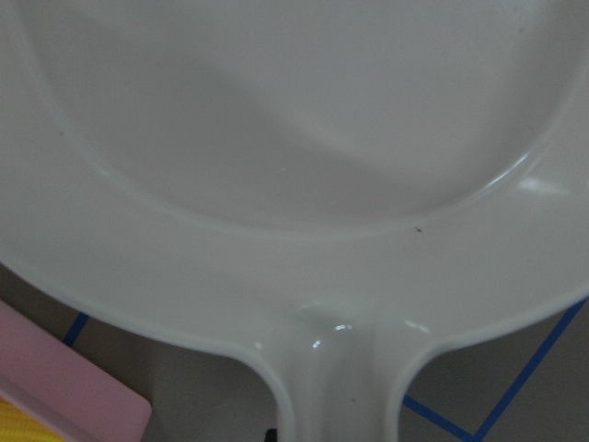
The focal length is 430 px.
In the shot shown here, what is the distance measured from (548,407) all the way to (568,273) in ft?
1.167

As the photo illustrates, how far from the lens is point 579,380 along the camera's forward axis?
428 mm

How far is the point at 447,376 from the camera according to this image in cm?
42.5

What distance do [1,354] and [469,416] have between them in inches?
18.04

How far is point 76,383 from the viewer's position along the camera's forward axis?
1.350 feet

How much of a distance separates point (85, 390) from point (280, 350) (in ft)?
1.131

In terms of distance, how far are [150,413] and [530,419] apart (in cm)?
38.3

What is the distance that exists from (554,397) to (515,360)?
5.9 cm

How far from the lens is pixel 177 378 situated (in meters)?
0.420

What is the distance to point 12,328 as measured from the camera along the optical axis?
16.09 inches

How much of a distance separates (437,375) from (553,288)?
0.298 m

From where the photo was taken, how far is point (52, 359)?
1.351 ft

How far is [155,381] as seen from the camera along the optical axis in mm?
420

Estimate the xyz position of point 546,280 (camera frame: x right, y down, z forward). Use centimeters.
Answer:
(9.4, 2.1, 16.0)

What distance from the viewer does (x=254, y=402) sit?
0.423 metres

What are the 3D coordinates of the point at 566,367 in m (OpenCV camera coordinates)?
(0.272, 0.144, 0.427)

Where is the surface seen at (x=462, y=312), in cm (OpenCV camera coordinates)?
(6.3, 3.3, 16.0)

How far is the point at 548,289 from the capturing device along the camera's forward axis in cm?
15.9
